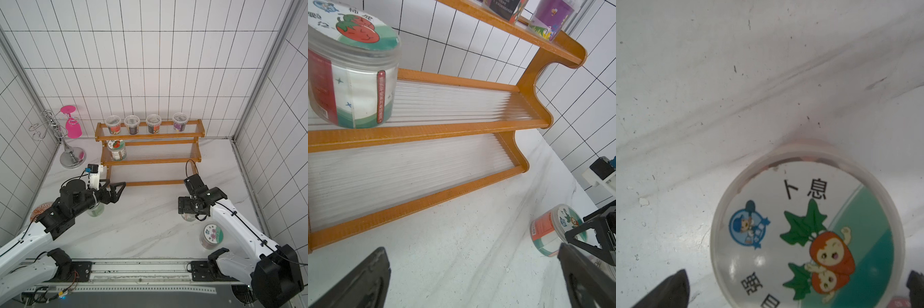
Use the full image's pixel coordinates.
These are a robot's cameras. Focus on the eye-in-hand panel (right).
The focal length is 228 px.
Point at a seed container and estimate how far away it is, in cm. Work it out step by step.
Location: (808, 246)
Endpoints: (722, 289), (891, 202)
Span in the image = √((891 − 722)² + (289 − 202)²) = 190 px
Actual span ≈ 8.2 cm
Depth = focal length × actual span ÷ span in the image = 228 × 8.2 ÷ 190 = 9.8 cm
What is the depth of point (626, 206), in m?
0.192
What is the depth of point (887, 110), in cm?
16.9
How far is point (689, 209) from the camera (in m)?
0.189
